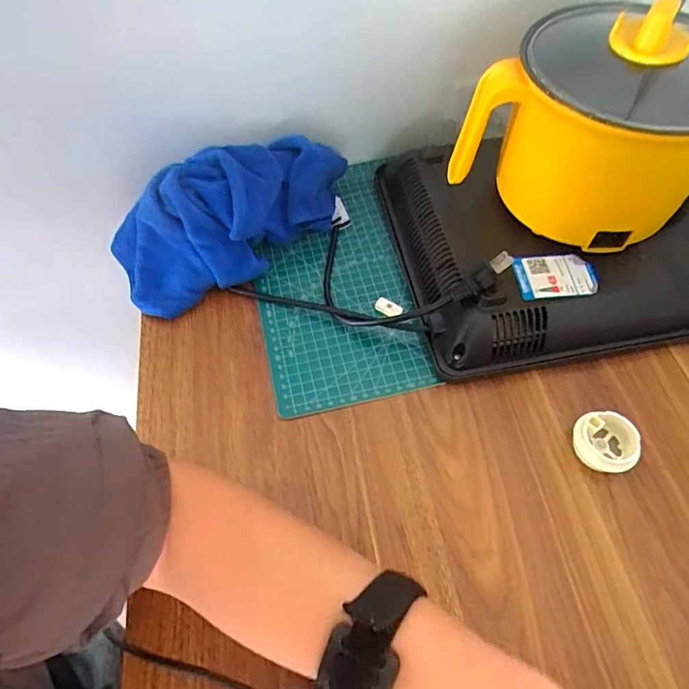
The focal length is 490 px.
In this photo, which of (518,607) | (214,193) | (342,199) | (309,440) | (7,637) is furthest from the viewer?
(342,199)

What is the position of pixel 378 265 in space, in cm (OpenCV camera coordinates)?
(3.4, -8.0, 48.9)

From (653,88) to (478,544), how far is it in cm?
39.5

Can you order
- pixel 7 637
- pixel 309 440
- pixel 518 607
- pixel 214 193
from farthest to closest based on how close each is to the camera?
pixel 214 193
pixel 309 440
pixel 518 607
pixel 7 637

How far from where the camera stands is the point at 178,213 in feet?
1.435

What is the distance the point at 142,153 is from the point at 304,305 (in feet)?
1.109

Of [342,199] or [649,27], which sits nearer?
[649,27]

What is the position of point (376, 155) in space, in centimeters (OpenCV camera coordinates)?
(3.9, -23.5, 60.3)

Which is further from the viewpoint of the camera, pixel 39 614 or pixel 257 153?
pixel 257 153

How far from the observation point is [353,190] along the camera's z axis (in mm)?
536

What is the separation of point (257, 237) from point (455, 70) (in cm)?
26.4

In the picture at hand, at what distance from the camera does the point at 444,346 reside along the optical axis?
0.414m

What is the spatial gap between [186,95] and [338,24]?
184 millimetres

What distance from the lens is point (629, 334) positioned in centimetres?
41.7

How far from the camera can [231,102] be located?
435 millimetres

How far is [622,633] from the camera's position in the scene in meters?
0.320

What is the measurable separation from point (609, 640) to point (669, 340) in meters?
0.255

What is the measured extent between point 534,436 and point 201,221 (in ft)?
1.117

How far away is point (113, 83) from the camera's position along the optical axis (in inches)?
18.65

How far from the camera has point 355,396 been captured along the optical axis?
1.355 feet

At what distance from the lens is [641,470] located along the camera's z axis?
378 millimetres

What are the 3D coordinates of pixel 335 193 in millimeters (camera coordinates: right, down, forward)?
(-10, -160, 515)

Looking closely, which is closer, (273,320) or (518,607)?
(518,607)
